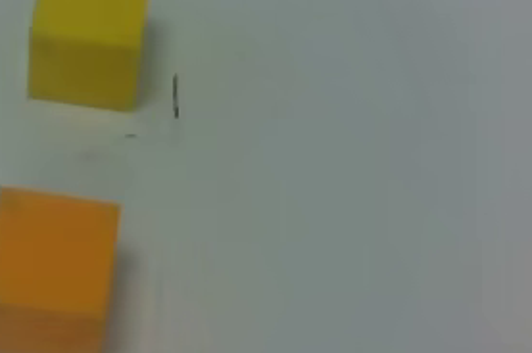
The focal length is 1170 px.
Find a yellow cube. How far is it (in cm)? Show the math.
Location: (89, 29)
Opposite edges: (31, 23), (143, 39)
Span in the image = sqrt((143 - 31)^2 + (39 - 23)^2) = 113 px
Real span: about 4.1 cm
Distance from the camera = focal length * real span / span in the image = 1170 * 4.1 / 113 = 42.5 cm
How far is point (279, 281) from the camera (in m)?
0.414
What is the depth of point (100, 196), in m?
0.430
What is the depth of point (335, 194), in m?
0.437
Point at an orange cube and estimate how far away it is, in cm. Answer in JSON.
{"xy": [47, 273], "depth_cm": 36.3}
